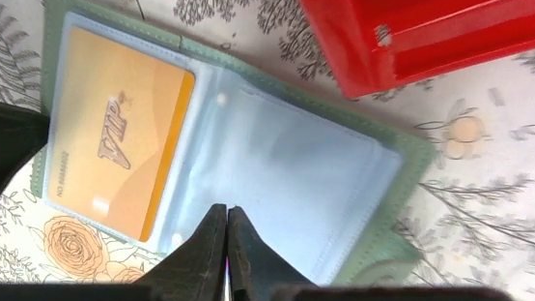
Compared with the spot now at the image centre, does the yellow-tan card @ (124, 91) slip out of the picture later or earlier when the camera turns left? Later
To get closer to the yellow-tan card @ (124, 91), which way should the gripper slide sideways in the camera's view, right or left? Left
Which side, left or right, should the arm veer to avoid clipping the sage-green card holder @ (380, 257)? Left
